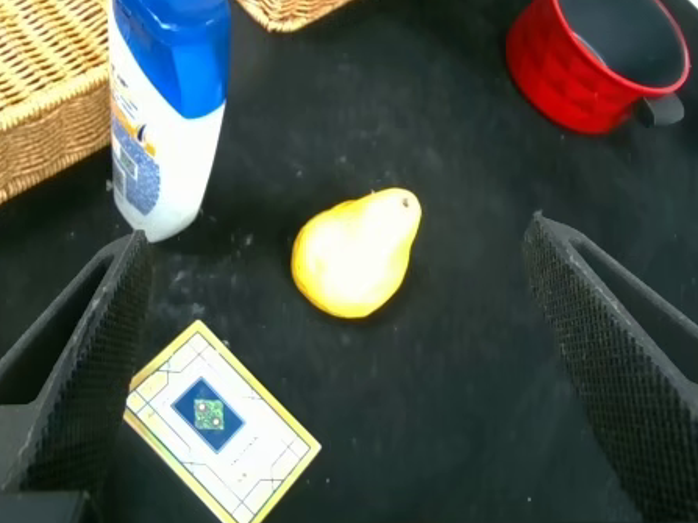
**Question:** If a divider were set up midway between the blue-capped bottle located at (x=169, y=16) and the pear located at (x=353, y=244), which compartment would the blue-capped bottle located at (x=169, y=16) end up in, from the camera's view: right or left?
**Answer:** Left

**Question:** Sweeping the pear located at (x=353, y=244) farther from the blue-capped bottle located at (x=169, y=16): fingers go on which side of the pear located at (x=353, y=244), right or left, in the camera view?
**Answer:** Left

